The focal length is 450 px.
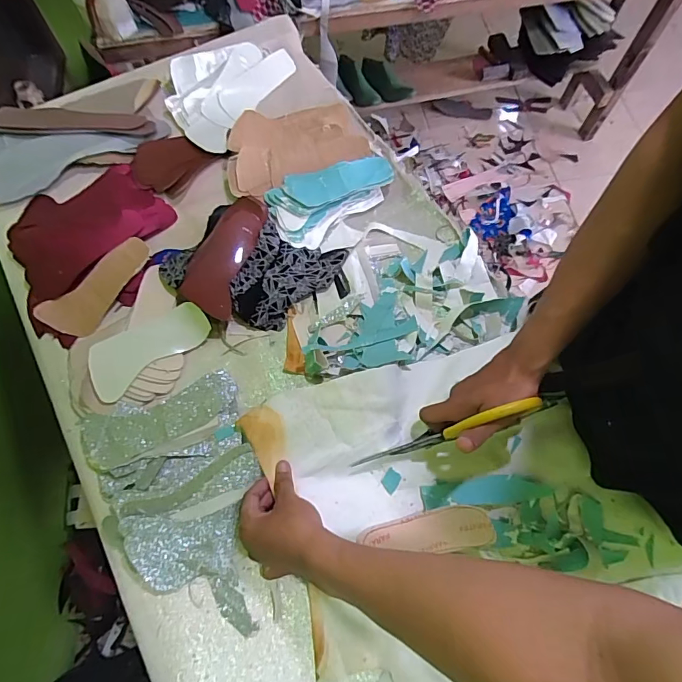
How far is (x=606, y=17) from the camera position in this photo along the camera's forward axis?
144.3 cm

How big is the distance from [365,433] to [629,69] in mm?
1693

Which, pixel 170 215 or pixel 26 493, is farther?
pixel 26 493

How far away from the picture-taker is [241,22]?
1.020 metres

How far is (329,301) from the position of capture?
62.6 cm

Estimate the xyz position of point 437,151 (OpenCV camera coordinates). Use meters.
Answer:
(0.376, -0.739, 1.747)

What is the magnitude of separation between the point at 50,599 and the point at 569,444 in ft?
3.952

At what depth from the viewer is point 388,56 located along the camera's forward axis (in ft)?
5.615

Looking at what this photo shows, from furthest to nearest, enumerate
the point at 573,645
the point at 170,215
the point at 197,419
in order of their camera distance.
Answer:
the point at 170,215 → the point at 197,419 → the point at 573,645

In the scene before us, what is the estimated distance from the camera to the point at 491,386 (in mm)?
466

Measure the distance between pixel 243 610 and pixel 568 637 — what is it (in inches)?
14.36

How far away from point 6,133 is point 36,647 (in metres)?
1.081

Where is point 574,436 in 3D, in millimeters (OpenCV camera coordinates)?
(285, 117, 547)

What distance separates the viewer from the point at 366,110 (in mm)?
1539

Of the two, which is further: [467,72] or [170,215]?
[467,72]

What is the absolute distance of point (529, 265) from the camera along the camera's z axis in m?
1.533

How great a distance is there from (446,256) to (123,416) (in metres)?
0.488

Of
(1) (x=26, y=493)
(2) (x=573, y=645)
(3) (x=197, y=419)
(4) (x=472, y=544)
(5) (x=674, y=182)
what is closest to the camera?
(2) (x=573, y=645)

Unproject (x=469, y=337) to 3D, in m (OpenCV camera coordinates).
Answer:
(0.176, -0.005, 0.610)

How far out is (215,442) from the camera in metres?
0.546

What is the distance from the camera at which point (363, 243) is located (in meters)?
0.671

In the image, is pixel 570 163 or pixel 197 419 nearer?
pixel 197 419

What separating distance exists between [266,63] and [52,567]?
3.954 ft
